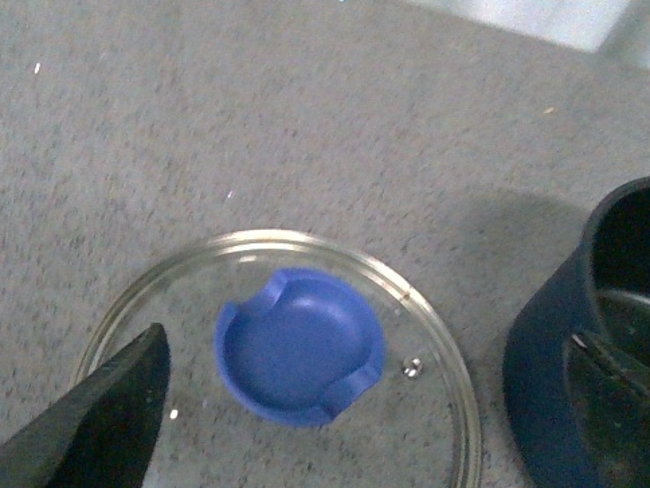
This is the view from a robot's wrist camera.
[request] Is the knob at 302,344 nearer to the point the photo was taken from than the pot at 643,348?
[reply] Yes
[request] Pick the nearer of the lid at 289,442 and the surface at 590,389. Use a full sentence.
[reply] For the lid at 289,442 versus the surface at 590,389, closer to the camera is the surface at 590,389.
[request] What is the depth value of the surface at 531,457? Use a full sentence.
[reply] The z-distance from the camera to the surface at 531,457 is 0.225 m.
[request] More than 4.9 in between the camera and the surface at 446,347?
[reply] Yes
